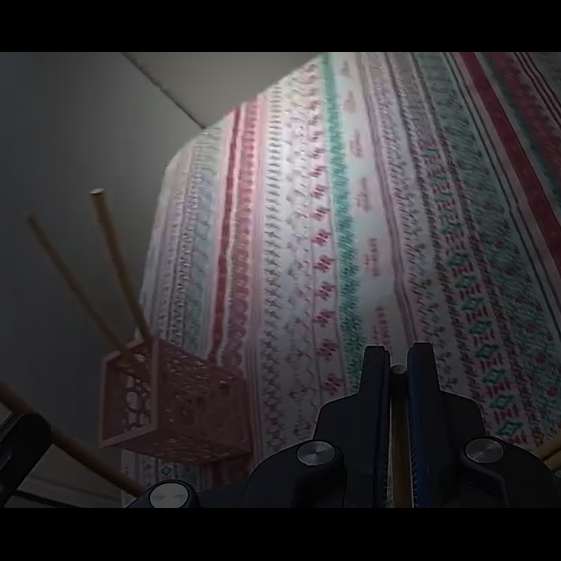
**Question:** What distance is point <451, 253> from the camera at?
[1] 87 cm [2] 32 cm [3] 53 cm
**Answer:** 2

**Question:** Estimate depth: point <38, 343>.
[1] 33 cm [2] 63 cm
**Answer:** 2

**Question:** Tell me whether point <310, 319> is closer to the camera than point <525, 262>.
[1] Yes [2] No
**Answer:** 2

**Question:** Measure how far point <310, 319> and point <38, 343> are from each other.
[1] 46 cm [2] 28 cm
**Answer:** 1

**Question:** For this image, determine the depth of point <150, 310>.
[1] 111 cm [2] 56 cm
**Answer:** 2

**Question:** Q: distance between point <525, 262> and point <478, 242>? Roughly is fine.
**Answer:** 4 cm

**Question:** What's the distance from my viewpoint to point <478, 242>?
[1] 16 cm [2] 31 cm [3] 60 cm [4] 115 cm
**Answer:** 2

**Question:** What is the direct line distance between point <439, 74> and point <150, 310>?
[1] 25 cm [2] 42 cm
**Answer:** 2

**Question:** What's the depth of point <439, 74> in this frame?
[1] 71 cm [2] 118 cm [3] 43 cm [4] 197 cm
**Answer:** 3

